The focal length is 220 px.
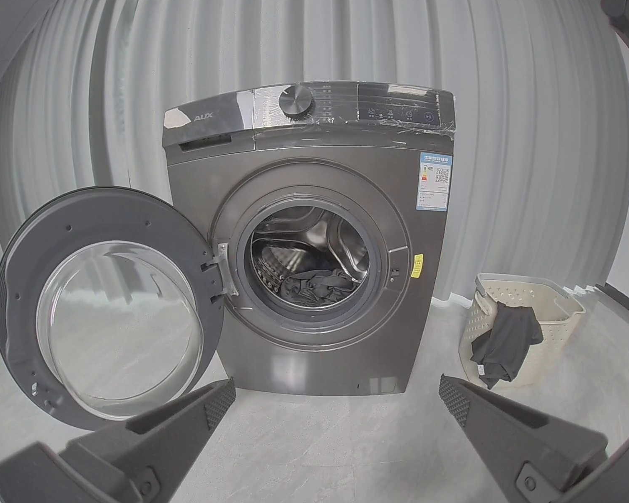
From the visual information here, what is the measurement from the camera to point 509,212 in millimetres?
896

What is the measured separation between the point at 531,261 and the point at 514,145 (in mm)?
701

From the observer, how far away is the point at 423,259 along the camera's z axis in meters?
0.427

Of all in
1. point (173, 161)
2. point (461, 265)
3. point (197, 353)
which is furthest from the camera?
point (461, 265)

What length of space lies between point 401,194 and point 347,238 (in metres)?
0.329

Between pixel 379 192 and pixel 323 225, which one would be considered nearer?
pixel 379 192

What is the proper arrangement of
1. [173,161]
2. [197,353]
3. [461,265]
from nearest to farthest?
[197,353], [173,161], [461,265]

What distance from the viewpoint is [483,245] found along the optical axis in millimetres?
944

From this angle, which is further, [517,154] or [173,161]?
[517,154]

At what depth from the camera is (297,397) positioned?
623 millimetres

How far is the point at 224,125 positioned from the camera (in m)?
0.367

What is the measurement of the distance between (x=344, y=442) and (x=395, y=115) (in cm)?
78.4

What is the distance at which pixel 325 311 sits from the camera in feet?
1.831

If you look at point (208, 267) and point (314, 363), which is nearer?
point (208, 267)

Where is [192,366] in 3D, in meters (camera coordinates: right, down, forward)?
(-0.224, 0.201, 0.335)

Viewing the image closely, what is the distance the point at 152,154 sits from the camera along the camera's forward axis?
2.999ft

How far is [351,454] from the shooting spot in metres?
0.433

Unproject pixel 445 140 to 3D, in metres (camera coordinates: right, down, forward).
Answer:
(0.235, -0.212, 0.340)

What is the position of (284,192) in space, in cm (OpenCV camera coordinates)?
(-5.9, -11.6, 42.1)

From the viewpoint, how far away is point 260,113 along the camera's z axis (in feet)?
1.175

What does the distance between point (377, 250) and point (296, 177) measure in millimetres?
216

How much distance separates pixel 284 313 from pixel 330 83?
51.3cm

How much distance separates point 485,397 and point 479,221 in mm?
1189
